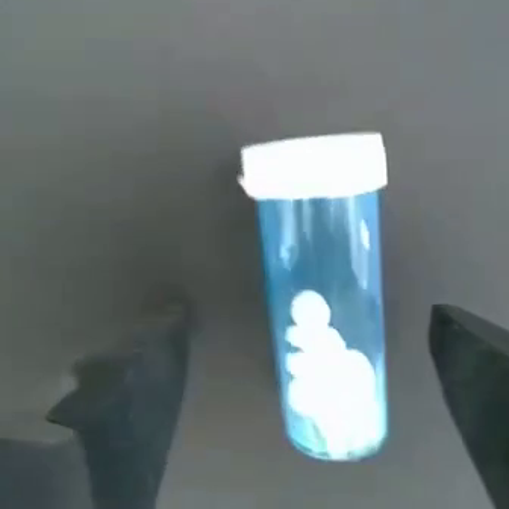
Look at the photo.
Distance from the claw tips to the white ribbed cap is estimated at 4 centimetres.
